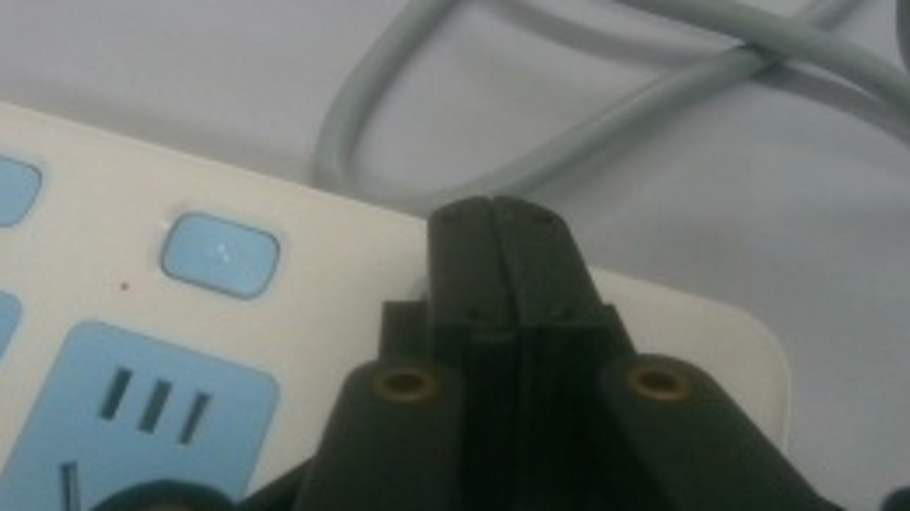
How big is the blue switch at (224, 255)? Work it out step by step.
Physical size ≈ 1.8 cm
Edge pixels: (166, 238), (273, 271)
Apparent size = √((273 - 166)² + (271 - 238)²) = 112 px
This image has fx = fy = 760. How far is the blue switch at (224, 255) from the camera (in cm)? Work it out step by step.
Distance from the camera = focal length × physical size / apparent size = 760 × 1.8 / 112 = 12.2 cm
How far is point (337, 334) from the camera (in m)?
0.12
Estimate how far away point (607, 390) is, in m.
0.07
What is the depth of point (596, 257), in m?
0.16
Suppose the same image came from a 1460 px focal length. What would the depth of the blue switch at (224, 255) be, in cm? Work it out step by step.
Distance from the camera = focal length × physical size / apparent size = 1460 × 1.8 / 112 = 23.5 cm
